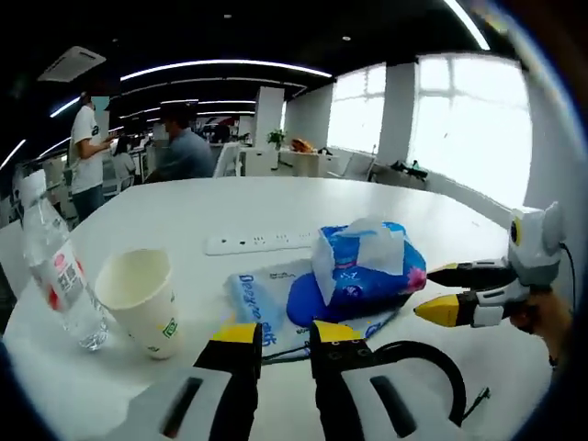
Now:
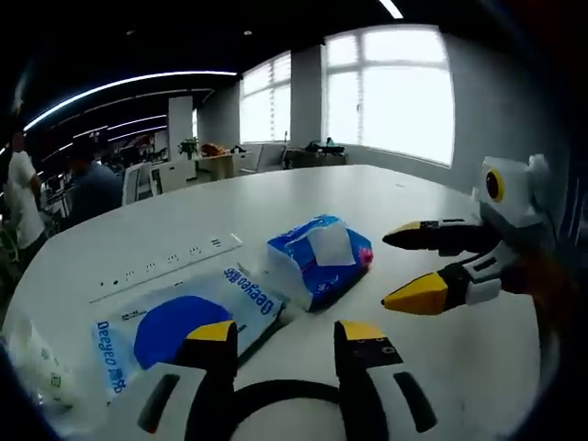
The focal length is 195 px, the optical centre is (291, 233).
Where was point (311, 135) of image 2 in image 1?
[399, 154]
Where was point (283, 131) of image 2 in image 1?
[372, 144]
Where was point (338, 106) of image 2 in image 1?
[427, 130]
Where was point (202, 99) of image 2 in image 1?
[293, 94]
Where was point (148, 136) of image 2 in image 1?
[233, 118]
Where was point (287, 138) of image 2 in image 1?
[374, 151]
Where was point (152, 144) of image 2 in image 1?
[236, 127]
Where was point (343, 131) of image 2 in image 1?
[427, 157]
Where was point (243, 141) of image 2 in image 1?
[330, 144]
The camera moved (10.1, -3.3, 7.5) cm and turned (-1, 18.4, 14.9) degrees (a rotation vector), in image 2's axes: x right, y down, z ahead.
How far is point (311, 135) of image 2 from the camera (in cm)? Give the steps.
In image 1: (399, 154)
Lens distortion: too large to triangulate
Depth ~ 251.5 cm
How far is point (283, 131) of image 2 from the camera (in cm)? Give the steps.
In image 1: (372, 144)
Lens distortion: too large to triangulate
Depth ~ 300.9 cm
